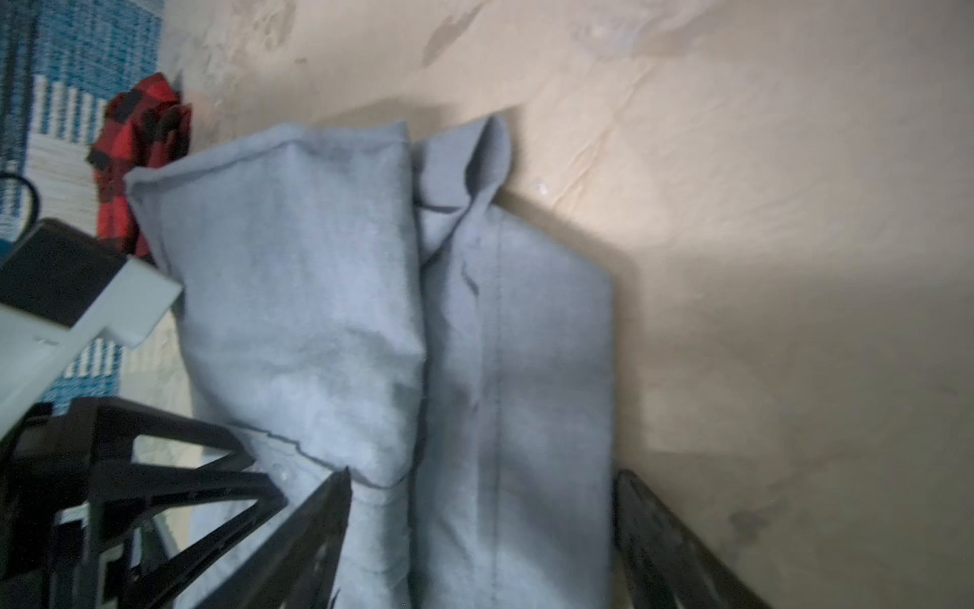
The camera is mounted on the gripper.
4.6 cm forward along the gripper axis — would that still leave it short of the folded strip at pixel (x=526, y=343)? Write 1 for yes and 0 for no. 0
Move the jaws to point at the folded strip at pixel (x=526, y=343): how far each way, in cm? A rough figure will do. Count left and down as positive. [-1, -3]
